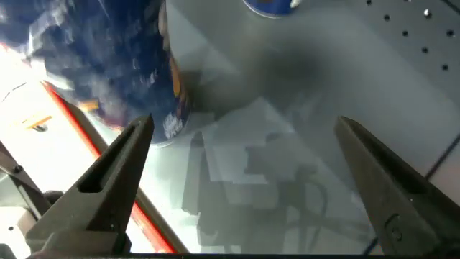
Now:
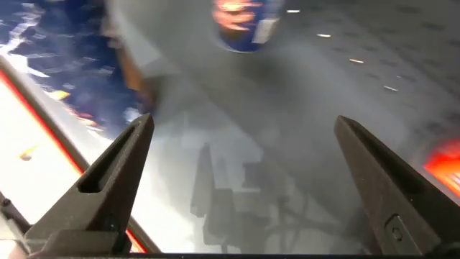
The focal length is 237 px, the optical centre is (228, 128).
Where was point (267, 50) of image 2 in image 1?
[296, 16]
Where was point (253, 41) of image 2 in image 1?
[283, 3]
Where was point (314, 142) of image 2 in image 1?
hidden
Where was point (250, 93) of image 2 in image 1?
[275, 64]
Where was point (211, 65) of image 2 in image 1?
[233, 31]
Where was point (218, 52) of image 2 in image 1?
[242, 16]
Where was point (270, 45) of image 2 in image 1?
[300, 11]
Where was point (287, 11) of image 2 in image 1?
out of view
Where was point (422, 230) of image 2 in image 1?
on the gripper
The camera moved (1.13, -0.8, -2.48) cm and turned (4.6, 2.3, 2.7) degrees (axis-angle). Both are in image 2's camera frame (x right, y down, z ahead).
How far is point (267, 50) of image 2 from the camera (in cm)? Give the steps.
Match in image 1: (296, 16)
Lens distortion: small
Corrected for the turn = (296, 16) rotated by (-4.6, -2.3, -2.7) degrees = (279, 37)
Parallax in y = 37 - 50 = -13 px
Pixels from centre = 37 - 128 = -91 px
Depth = (focal length × move down - pixels from centre × move ahead) / parallax = (237 × (-0.8) - (-91) × (-2.48)) / (-13) = (-189.6 - 225.68) / (-13) = -415.28 / (-13) = 31.9 cm
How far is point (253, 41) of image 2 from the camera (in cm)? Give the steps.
Match in image 1: (283, 3)
Lens distortion: small
Corrected for the turn = (283, 3) rotated by (-4.6, -2.3, -2.7) degrees = (266, 25)
Parallax in y = 25 - 41 = -16 px
Pixels from centre = 25 - 128 = -103 px
Depth = (focal length × move down - pixels from centre × move ahead) / parallax = (237 × (-0.8) - (-103) × (-2.48)) / (-16) = (-189.6 - 255.44) / (-16) = -445.04 / (-16) = 27.8 cm
